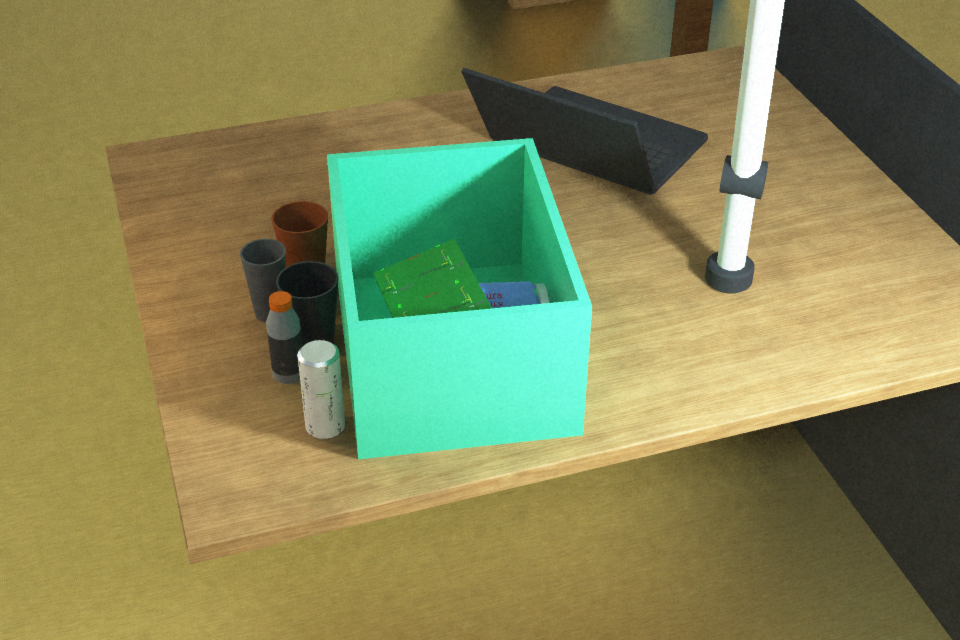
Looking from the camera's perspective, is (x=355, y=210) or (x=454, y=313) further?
(x=355, y=210)

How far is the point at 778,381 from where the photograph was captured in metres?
1.854

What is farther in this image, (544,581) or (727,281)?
(544,581)

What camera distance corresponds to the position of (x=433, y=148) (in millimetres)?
1915

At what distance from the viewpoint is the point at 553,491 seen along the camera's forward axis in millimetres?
2633

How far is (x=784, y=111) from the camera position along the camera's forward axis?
2434 millimetres

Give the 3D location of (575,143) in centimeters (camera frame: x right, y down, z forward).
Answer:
(15.8, -29.2, 219.4)

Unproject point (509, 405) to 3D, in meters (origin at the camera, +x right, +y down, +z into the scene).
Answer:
(0.038, 0.111, 1.714)

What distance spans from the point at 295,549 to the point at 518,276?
2.640ft

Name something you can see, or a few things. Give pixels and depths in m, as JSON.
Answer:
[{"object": "laptop", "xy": [585, 132], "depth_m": 2.141}]

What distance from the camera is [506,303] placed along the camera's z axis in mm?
1767

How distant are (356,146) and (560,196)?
15.18 inches

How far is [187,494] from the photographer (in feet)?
5.522

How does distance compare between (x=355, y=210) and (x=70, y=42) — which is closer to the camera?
(x=355, y=210)

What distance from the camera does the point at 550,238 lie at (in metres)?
1.793

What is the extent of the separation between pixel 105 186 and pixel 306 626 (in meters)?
1.579

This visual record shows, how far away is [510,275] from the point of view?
2039 mm

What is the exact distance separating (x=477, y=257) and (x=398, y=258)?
12.2cm
